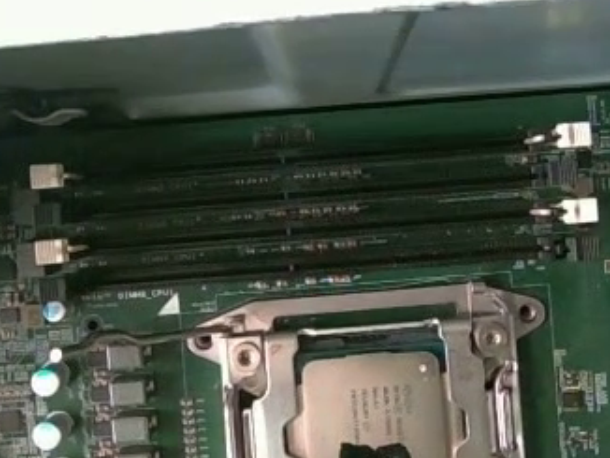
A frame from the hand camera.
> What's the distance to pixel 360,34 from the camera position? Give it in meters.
around 0.13 meters
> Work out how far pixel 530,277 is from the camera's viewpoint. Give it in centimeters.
around 21 centimeters
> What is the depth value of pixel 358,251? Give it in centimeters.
around 21 centimeters
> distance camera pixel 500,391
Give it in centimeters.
around 21 centimeters
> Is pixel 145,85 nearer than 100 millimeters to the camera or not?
no
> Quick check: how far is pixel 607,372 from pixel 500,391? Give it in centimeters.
around 3 centimeters
